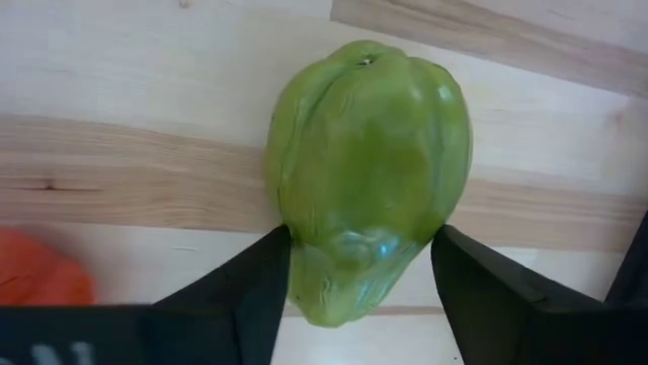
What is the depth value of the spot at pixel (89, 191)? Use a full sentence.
Along the camera's viewing axis, the spot at pixel (89, 191) is 119 mm out.

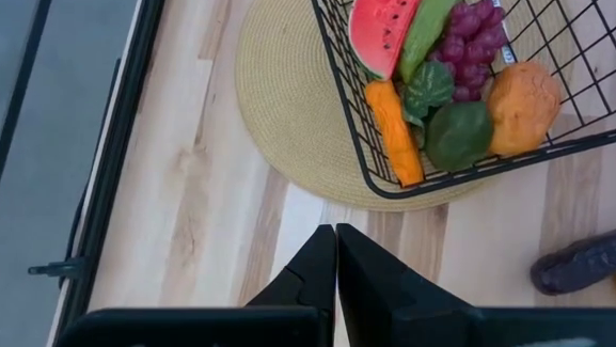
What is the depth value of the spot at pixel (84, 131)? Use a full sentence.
Along the camera's viewing axis, the spot at pixel (84, 131) is 1515 mm out.

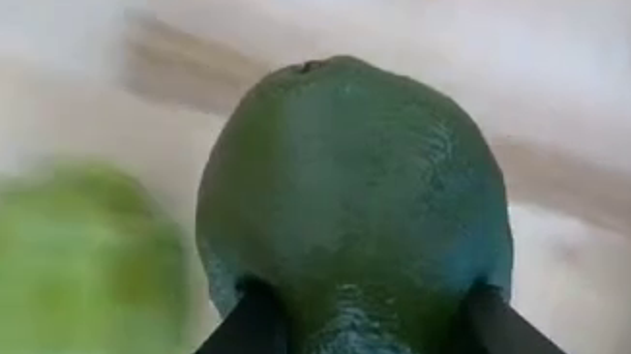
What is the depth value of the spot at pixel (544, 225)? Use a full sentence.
Along the camera's viewing axis, the spot at pixel (544, 225) is 224 mm out.

